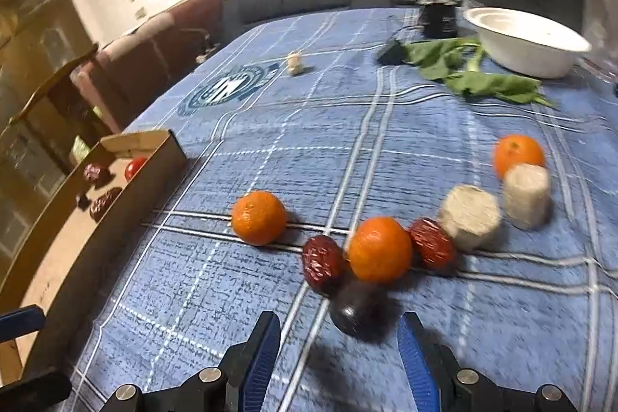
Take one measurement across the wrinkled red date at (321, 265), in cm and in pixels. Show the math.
Actual size ≈ 2.3 cm
Edge pixels: (305, 280), (341, 249)
Apparent size = sqrt((341 - 305)^2 + (280 - 249)^2) = 48 px
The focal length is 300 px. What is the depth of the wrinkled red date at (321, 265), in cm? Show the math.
Distance from the camera = focal length * actual size / apparent size = 300 * 2.3 / 48 = 14.4 cm
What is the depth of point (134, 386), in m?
0.065
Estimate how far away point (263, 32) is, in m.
0.472
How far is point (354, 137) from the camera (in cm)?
21.1
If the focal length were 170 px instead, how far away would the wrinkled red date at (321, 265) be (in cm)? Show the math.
Distance from the camera = focal length * actual size / apparent size = 170 * 2.3 / 48 = 8.1 cm
